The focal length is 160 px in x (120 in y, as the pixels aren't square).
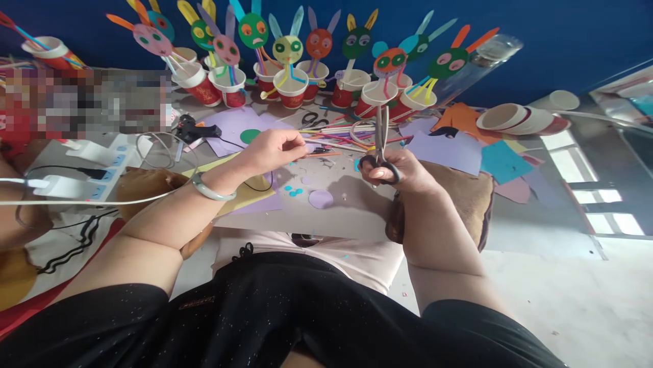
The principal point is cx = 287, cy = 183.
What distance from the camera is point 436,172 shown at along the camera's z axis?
331 millimetres

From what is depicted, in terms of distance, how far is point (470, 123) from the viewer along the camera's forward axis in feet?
1.409

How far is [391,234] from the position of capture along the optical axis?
31.1cm

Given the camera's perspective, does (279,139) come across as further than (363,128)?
No

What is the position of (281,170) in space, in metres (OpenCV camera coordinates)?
(-0.013, -0.039, 0.358)

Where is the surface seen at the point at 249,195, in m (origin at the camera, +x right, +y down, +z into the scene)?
(-0.077, 0.032, 0.327)

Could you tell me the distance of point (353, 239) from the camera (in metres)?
0.487

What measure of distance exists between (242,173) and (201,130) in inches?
9.64

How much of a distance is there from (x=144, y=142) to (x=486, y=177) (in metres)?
0.716

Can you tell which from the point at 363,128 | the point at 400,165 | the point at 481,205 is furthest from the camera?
the point at 363,128

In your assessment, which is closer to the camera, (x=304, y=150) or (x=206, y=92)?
(x=304, y=150)

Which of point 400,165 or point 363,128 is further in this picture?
point 363,128

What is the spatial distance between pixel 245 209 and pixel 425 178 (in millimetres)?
295

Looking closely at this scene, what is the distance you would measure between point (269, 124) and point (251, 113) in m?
0.059

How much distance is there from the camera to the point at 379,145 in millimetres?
189

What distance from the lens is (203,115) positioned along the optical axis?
0.396 m

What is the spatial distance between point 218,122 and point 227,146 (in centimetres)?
8.8

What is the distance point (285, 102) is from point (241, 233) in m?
0.476

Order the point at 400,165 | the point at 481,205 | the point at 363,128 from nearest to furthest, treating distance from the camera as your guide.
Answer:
the point at 400,165 < the point at 481,205 < the point at 363,128

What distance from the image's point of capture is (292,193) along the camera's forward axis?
1.110 feet

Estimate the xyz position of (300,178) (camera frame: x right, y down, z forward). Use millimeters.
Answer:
(28, -13, 350)

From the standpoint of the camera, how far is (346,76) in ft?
1.249

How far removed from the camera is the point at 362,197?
346mm
